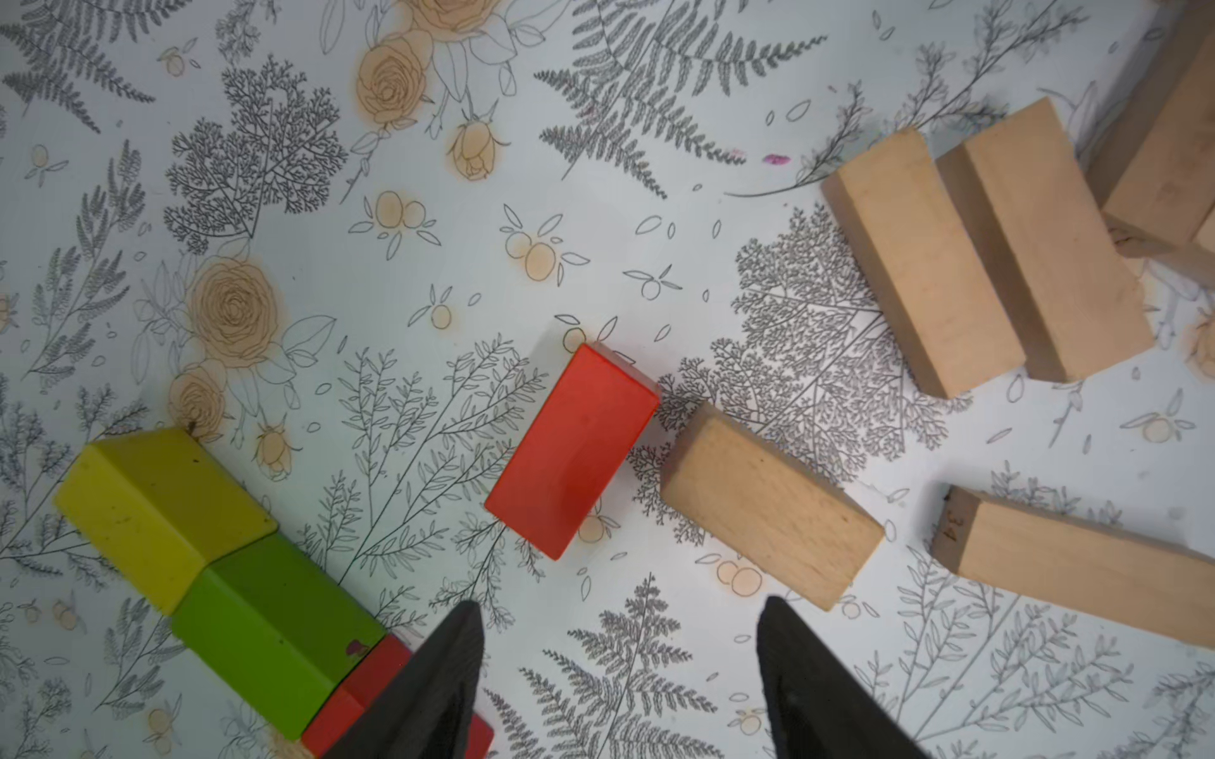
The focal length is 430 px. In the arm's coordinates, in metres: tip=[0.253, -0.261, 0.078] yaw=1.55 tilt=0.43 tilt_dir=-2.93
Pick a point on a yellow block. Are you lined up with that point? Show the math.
Yellow block: pixel (149, 496)
Going straight down, the gripper lands at: (632, 512)
Offset right in the picture: about -0.169 m
Offset up in the picture: about 0.008 m
Picture right, in the arm's axes = (cos(yaw), sin(yaw)) = (cos(1.55), sin(1.55)) = (0.021, 1.000)
Picture up, in the arm's axes = (-sin(yaw), cos(yaw)) = (-1.000, 0.021)
Move = offset right * picture right + offset up * picture up = -0.169 * (0.021, 1.000) + 0.008 * (-1.000, 0.021) = (-0.012, -0.169) m
Target = tip + move = (0.253, -0.261) + (-0.012, -0.169) = (0.241, -0.430) m
Distance to move = sqrt((-0.012)^2 + (-0.169)^2) = 0.169 m
Lined up (within 0.02 m)? 0.169 >= 0.02, so no
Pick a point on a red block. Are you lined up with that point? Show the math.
Red block: pixel (597, 412)
Going straight down, the gripper lands at: (632, 512)
Offset right in the picture: about -0.009 m
Offset up in the picture: about 0.039 m
Picture right, in the arm's axes = (cos(yaw), sin(yaw)) = (cos(1.55), sin(1.55)) = (0.021, 1.000)
Picture up, in the arm's axes = (-sin(yaw), cos(yaw)) = (-1.000, 0.021)
Move = offset right * picture right + offset up * picture up = -0.009 * (0.021, 1.000) + 0.039 * (-1.000, 0.021) = (-0.039, -0.008) m
Target = tip + move = (0.253, -0.261) + (-0.039, -0.008) = (0.214, -0.269) m
Distance to move = sqrt((-0.039)^2 + (-0.008)^2) = 0.040 m
Lined up (within 0.02 m)? 0.040 >= 0.02, so no
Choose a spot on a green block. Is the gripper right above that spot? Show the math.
Green block: pixel (276, 628)
Going straight down, the gripper lands at: (632, 512)
Offset right in the picture: about -0.122 m
Offset up in the picture: about -0.034 m
Picture right, in the arm's axes = (cos(yaw), sin(yaw)) = (cos(1.55), sin(1.55)) = (0.021, 1.000)
Picture up, in the arm's axes = (-sin(yaw), cos(yaw)) = (-1.000, 0.021)
Move = offset right * picture right + offset up * picture up = -0.122 * (0.021, 1.000) + (-0.034) * (-1.000, 0.021) = (0.031, -0.123) m
Target = tip + move = (0.253, -0.261) + (0.031, -0.123) = (0.284, -0.384) m
Distance to move = sqrt(0.031^2 + (-0.123)^2) = 0.127 m
Lined up (within 0.02 m)? 0.127 >= 0.02, so no
